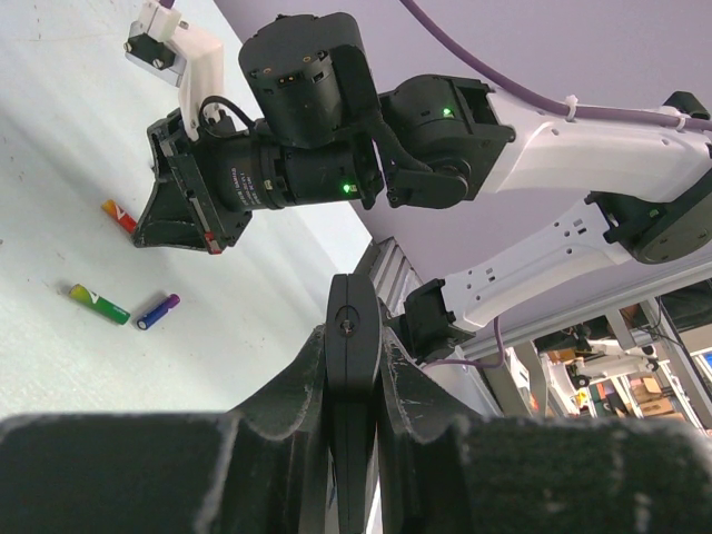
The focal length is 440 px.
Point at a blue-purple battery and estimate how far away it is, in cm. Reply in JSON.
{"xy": [149, 319], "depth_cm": 34.2}
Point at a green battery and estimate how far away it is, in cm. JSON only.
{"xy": [80, 294], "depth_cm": 30.6}
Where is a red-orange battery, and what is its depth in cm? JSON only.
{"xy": [109, 206], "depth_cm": 35.8}
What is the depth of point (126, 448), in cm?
3.4
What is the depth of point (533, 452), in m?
0.033
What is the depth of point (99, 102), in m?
0.401
